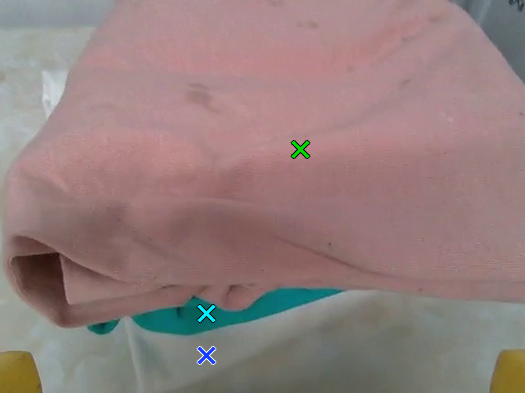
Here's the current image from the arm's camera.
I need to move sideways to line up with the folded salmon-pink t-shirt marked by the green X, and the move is 0.4 in right.
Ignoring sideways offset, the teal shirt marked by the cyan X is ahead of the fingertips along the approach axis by 2.7 in.
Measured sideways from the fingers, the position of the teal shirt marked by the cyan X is 0.9 in left.
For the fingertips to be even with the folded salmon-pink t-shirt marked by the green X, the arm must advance 2.9 in.
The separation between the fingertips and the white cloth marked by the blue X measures 4.5 in.
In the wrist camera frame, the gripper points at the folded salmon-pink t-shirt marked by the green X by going up.
